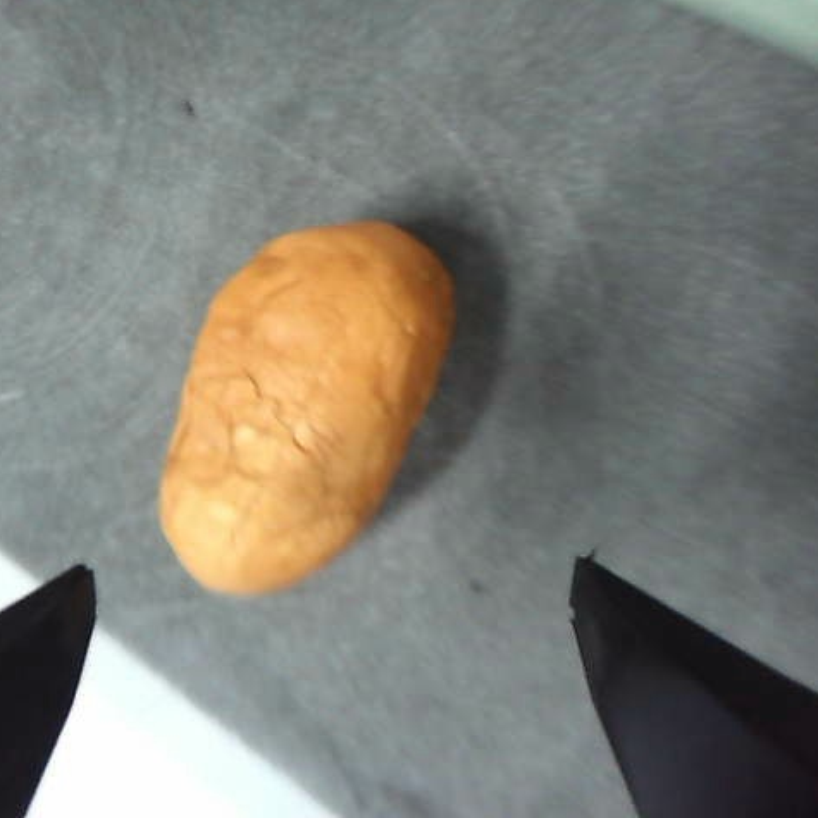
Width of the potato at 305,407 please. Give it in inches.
2
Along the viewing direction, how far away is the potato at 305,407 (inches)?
6
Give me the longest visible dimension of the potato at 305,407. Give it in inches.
3
